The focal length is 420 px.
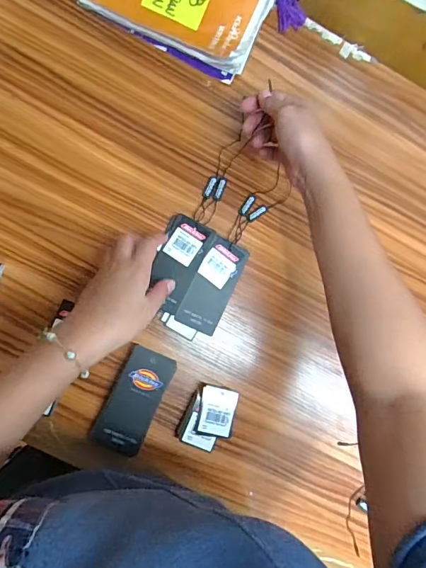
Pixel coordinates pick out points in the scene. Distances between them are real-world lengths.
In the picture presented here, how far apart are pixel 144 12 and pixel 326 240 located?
0.358 metres

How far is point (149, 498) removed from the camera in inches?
11.09

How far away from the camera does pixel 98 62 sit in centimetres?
48.8

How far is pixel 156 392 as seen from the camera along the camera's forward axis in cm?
45.1

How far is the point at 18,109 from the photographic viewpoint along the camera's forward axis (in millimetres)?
471

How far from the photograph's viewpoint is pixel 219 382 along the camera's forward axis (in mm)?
487

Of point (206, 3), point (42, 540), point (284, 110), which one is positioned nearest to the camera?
point (42, 540)

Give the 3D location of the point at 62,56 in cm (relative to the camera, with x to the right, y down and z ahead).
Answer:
(-17.4, -26.3, 48.3)

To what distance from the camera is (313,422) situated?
0.500m

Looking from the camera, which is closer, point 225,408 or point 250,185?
point 225,408

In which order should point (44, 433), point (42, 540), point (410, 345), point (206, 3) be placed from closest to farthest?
point (42, 540) → point (410, 345) → point (44, 433) → point (206, 3)

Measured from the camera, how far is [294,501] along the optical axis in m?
0.484

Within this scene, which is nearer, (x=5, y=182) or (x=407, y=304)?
(x=407, y=304)

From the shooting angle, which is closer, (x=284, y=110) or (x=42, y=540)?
(x=42, y=540)

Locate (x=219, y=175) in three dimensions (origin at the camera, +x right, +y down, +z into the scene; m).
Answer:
(0.007, -0.129, 0.501)

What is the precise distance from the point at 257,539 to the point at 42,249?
36.8 centimetres

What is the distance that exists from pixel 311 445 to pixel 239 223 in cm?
27.6

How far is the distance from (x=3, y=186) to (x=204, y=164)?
0.228 m

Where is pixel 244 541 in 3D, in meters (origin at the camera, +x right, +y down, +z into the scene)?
(0.018, 0.144, 0.235)

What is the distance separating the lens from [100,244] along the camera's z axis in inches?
18.62

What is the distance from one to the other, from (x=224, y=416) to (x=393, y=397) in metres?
0.204

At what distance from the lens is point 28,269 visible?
467 millimetres
